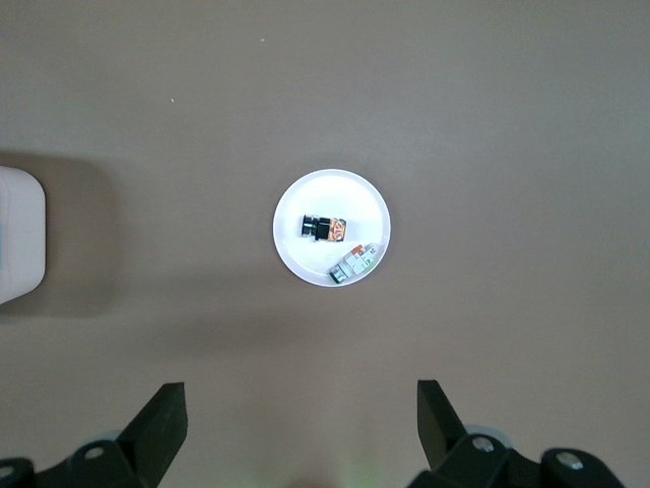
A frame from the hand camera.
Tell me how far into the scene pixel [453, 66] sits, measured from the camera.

Around 61cm.

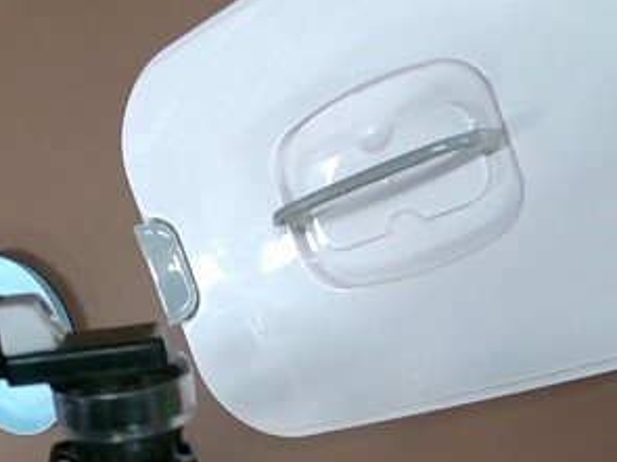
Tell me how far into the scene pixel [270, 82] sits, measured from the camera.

Around 45cm.

